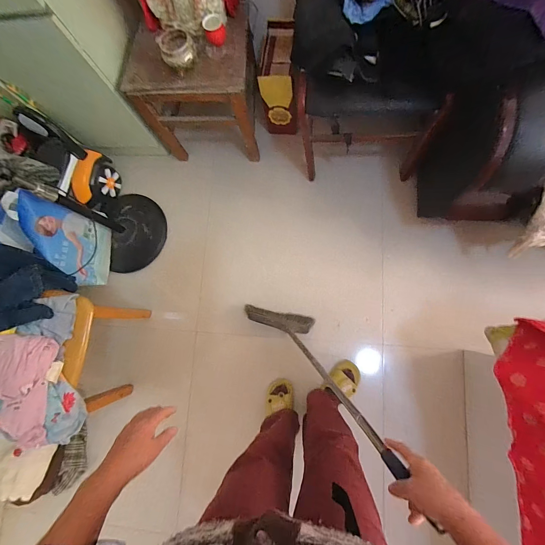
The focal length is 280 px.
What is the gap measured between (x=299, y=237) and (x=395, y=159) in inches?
19.61

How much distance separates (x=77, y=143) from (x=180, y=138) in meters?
0.41

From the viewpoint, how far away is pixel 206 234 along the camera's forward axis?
50.29 inches

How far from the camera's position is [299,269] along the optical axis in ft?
4.10

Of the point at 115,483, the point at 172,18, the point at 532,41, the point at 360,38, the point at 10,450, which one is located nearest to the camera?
the point at 115,483

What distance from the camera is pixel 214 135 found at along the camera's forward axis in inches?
50.88

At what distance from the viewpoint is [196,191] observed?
1.31 m

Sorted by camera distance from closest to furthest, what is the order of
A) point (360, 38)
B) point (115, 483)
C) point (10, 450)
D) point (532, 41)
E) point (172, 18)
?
1. point (115, 483)
2. point (532, 41)
3. point (360, 38)
4. point (172, 18)
5. point (10, 450)

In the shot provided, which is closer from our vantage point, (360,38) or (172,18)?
(360,38)

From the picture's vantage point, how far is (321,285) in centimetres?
120.0

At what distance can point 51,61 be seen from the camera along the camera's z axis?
3.129 ft

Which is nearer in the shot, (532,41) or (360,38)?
(532,41)

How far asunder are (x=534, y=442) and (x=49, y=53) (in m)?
1.75

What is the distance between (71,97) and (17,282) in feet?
2.35

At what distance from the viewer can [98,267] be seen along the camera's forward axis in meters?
1.19

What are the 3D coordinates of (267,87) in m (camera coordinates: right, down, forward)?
(-0.020, -0.695, 1.044)

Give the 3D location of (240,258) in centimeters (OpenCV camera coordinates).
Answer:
(-14.6, -6.5, 126.2)

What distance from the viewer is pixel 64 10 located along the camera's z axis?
84.4cm

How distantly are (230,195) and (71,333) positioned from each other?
2.703 feet

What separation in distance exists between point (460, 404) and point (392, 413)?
0.822 ft

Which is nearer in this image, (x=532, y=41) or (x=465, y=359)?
(x=532, y=41)

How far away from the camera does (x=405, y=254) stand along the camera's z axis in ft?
3.79

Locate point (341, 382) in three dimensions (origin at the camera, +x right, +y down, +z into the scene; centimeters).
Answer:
(25.9, 41.2, 104.3)
